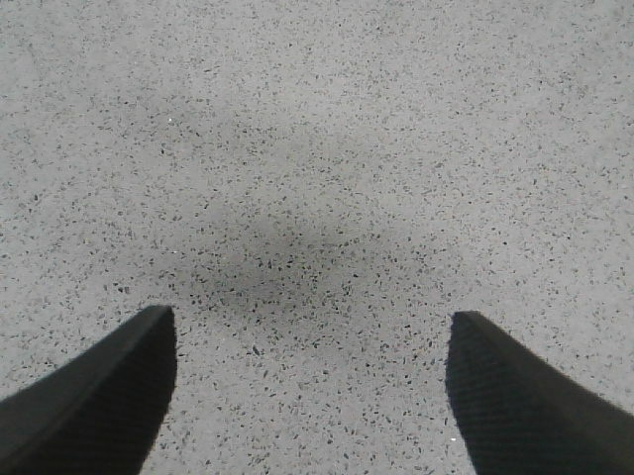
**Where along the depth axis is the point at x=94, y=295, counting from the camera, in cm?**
About 28.1 cm.

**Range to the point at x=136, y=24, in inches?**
About 14.1 in.

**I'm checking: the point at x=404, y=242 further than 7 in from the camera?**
Yep.

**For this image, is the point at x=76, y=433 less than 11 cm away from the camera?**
Yep.

